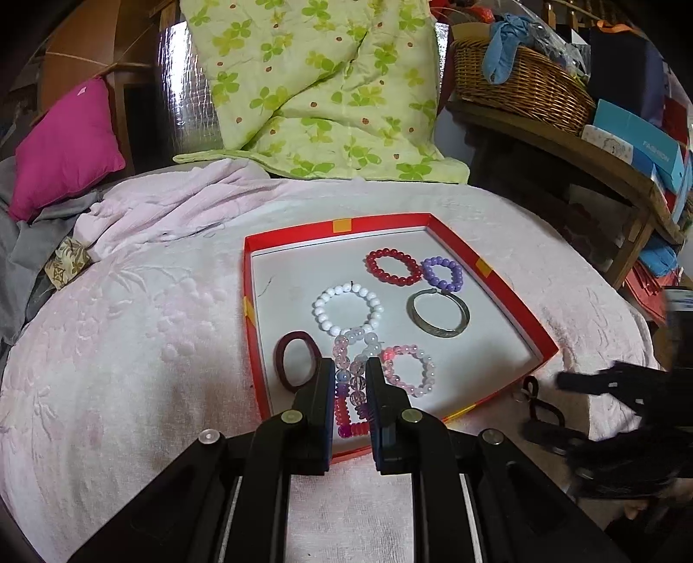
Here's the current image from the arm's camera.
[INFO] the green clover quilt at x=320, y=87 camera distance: 0.636 meters
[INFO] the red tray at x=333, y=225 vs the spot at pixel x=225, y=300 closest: The spot at pixel x=225, y=300
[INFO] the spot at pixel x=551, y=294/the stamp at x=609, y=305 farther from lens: Stamp not found
